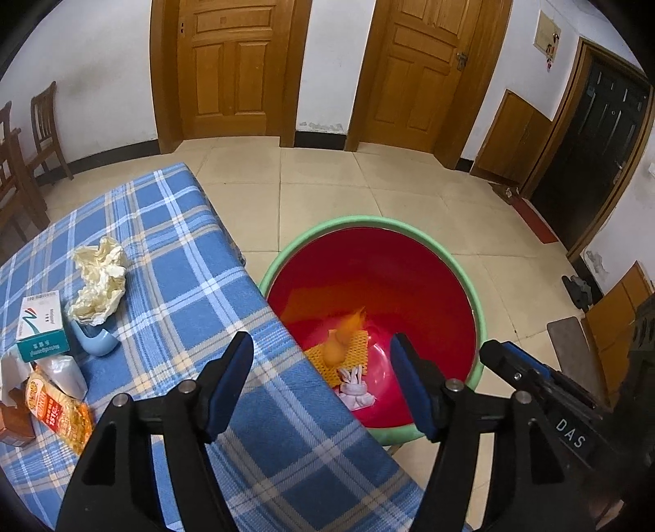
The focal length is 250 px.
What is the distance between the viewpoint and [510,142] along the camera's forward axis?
156.6cm

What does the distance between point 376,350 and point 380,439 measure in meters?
0.305

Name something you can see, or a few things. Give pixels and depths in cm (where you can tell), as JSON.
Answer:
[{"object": "crumpled yellow paper", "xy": [98, 282]}, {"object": "orange snack packet", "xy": [57, 413]}, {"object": "red basin", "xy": [470, 286], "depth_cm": 25.2}, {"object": "blue scoop", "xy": [92, 341]}, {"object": "small box", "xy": [41, 325]}, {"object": "orange cloth", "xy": [342, 341], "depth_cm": 43.9}]

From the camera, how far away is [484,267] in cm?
110.2

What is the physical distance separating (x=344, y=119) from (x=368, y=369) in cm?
158.5

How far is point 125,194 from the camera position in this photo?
0.257 metres

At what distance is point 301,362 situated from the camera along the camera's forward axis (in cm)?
16.5

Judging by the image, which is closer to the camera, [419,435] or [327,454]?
[327,454]

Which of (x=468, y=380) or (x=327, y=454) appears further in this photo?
(x=468, y=380)

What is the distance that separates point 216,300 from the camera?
186 mm

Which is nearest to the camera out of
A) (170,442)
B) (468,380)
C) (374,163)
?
(170,442)

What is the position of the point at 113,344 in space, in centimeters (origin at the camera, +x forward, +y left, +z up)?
(13.8, 16.3, -5.7)

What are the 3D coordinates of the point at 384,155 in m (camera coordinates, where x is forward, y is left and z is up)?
(1.712, -0.447, 0.866)

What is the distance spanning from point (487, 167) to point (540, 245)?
2.832ft

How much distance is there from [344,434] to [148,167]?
1.854m

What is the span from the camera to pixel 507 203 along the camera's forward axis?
66.06 inches

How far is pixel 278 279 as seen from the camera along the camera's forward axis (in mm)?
270

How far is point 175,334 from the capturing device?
161mm
